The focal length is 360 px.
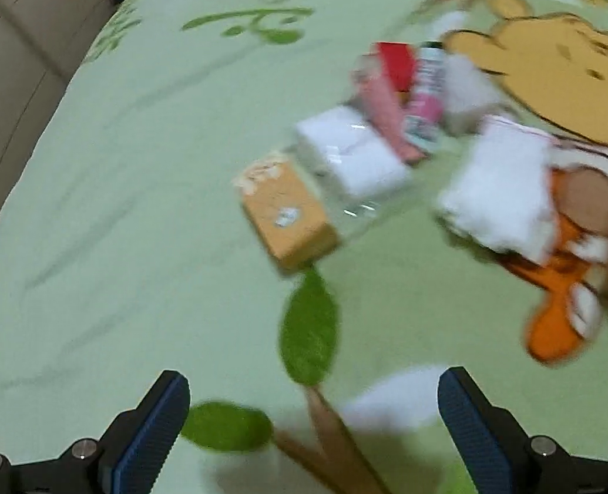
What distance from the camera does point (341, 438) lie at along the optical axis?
0.788 ft

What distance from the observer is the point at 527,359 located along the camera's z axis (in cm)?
23.0

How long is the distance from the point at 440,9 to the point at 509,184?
0.980ft

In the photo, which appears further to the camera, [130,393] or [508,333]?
[130,393]

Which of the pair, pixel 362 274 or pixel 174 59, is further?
pixel 174 59

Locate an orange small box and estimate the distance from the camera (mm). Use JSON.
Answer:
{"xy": [286, 209], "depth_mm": 264}

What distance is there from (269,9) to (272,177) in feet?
1.069

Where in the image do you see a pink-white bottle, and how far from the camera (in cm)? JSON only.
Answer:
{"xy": [427, 95], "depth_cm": 28.7}

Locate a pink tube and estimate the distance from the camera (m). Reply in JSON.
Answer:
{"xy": [386, 111], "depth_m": 0.294}

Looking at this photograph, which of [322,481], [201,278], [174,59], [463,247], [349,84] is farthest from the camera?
[174,59]

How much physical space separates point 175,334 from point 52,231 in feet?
0.721

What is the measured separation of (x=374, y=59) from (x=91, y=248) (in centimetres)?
33.2

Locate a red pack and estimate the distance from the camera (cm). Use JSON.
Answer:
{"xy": [397, 60], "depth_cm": 30.7}

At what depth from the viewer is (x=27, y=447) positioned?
0.901 feet

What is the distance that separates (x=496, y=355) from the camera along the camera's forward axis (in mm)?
238

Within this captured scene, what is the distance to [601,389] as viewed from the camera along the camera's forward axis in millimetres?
203

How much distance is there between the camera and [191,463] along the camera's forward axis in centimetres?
24.9

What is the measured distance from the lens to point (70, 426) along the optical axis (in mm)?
276

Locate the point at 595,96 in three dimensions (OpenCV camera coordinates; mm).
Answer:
(341, -188, 297)

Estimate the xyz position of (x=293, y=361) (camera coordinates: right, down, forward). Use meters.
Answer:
(-0.008, 0.088, 0.268)

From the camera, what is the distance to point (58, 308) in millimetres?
318
